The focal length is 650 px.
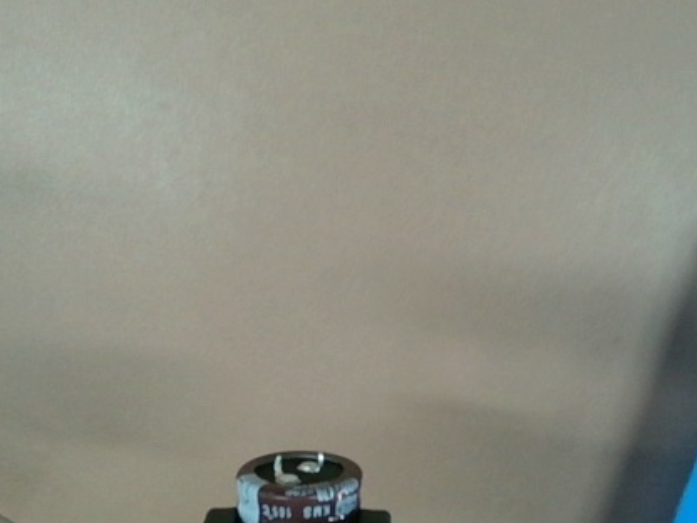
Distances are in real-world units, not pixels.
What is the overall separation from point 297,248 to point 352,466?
0.490 feet

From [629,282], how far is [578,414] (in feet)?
0.211

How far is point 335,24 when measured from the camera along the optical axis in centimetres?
28.4

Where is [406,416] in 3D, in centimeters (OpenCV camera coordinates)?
(2.7, 7.2, 29.7)

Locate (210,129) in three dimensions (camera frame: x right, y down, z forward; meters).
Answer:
(-0.060, -0.057, 0.289)

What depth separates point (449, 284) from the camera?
0.958 feet

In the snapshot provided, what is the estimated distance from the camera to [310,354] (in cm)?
29.6

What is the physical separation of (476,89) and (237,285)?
13.5 centimetres

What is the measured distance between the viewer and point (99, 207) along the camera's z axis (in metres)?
0.292

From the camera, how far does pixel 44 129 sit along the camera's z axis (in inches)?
11.43

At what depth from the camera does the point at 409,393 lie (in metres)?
0.296

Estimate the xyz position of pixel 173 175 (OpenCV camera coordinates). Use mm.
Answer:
(-77, -38, 291)

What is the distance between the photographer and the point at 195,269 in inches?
11.56

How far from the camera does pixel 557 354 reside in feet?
0.964

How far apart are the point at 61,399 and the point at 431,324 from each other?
0.583 ft

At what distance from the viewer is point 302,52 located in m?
0.285

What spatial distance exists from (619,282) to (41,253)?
26.1 cm

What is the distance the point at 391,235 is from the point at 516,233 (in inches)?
2.18
